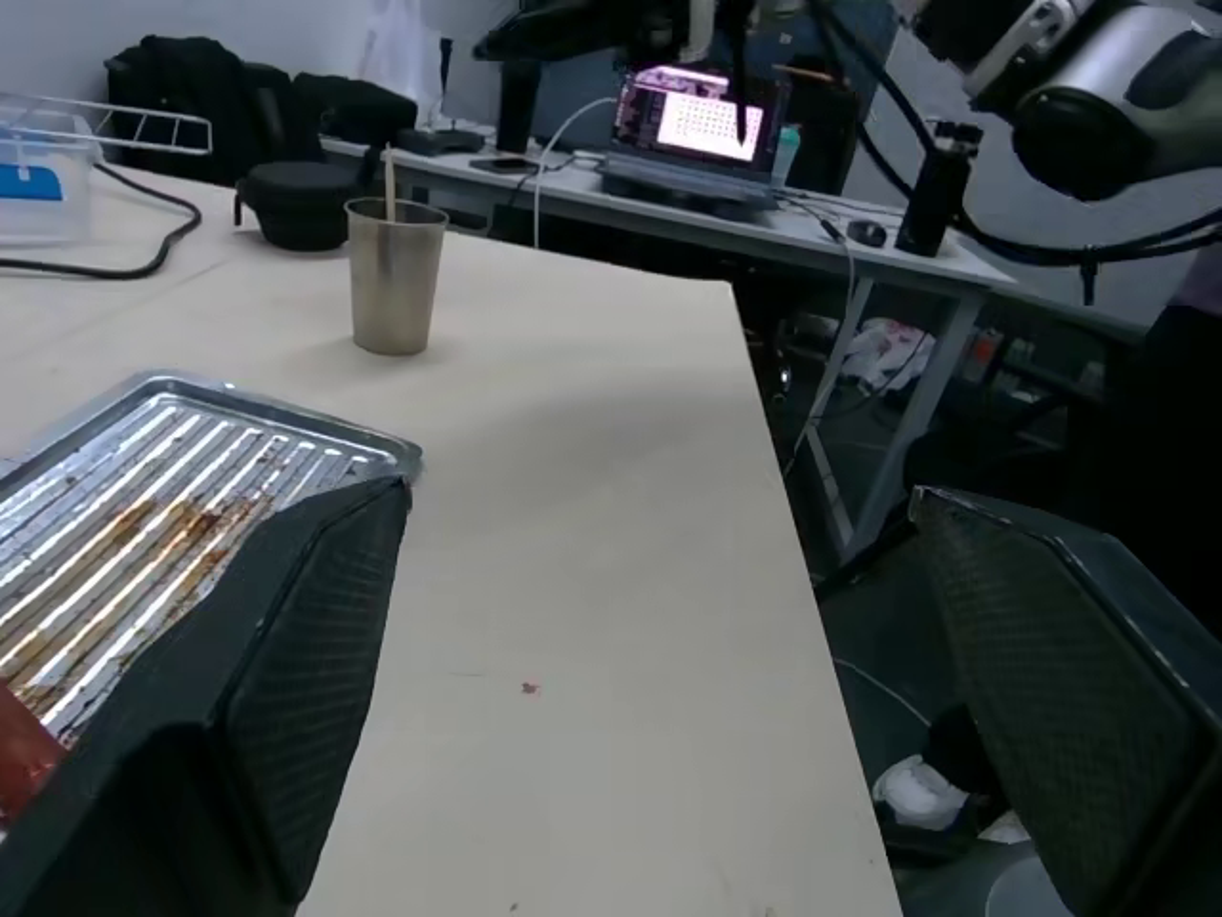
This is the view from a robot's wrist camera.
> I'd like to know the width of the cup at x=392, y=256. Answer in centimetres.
around 5.1 centimeters
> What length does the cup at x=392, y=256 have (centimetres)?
around 10.1 centimeters
